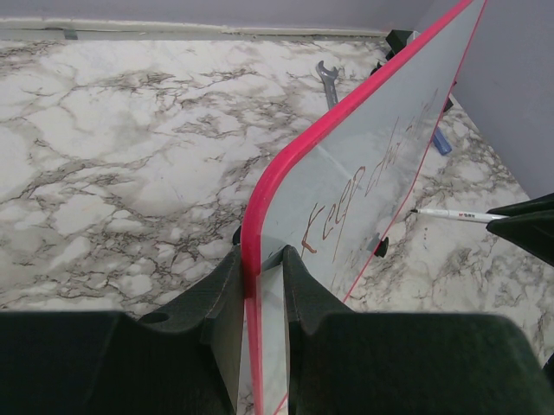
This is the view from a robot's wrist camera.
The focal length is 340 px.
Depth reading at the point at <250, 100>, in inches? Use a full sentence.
The camera sees the point at <250, 100> at a depth of 20.8 inches.
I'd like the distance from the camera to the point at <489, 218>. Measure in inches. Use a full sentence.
In this image, the depth of the point at <489, 218> is roughly 13.0 inches.
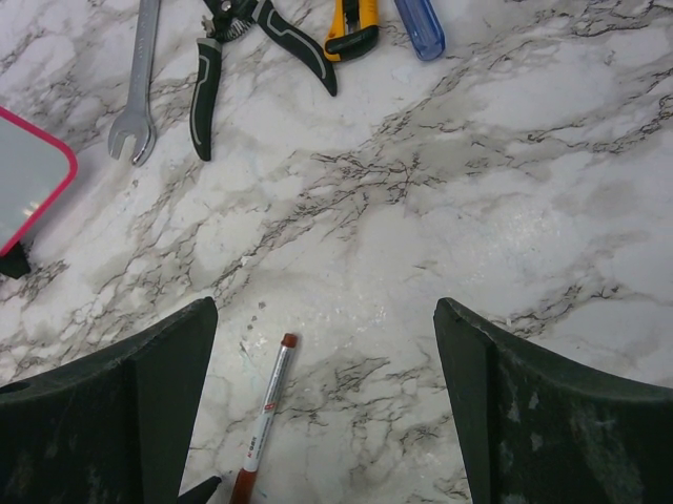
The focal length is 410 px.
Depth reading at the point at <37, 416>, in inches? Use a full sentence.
The camera sees the point at <37, 416> at a depth of 2.5 inches.
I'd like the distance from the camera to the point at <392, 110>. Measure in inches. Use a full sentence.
In this image, the depth of the point at <392, 110> is roughly 11.3 inches.
